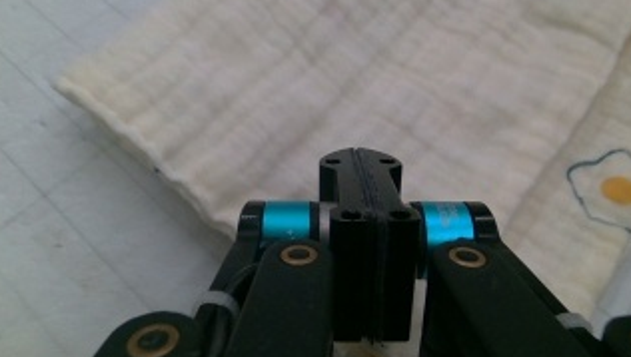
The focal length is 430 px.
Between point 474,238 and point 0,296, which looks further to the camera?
point 0,296

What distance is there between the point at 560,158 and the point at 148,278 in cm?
13.2

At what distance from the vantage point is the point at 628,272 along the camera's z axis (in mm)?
126

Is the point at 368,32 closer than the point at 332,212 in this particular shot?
No

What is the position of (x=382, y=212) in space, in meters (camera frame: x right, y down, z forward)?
(0.012, 0.006, 0.080)

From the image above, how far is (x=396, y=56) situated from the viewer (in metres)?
0.157

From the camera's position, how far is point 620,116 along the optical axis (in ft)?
0.502

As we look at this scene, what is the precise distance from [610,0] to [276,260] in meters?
0.194

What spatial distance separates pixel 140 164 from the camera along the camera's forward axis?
0.129 meters

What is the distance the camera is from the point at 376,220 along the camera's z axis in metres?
0.079

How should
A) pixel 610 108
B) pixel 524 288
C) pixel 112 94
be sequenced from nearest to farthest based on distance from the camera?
pixel 524 288, pixel 112 94, pixel 610 108

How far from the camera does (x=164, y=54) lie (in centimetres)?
14.0

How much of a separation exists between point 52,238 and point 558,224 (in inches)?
5.73

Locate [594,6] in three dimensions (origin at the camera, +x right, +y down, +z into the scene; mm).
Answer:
(117, -72, 179)

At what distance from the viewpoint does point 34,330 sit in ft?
0.349

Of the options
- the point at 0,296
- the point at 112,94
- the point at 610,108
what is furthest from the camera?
the point at 610,108

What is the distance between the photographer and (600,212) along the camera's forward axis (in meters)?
0.135

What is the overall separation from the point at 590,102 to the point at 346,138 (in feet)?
0.300

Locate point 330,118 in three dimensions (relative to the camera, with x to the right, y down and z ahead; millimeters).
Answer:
(5, -20, 142)

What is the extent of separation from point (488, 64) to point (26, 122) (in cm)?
15.7

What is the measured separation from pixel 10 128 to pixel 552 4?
0.205 m

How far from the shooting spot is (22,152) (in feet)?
0.419
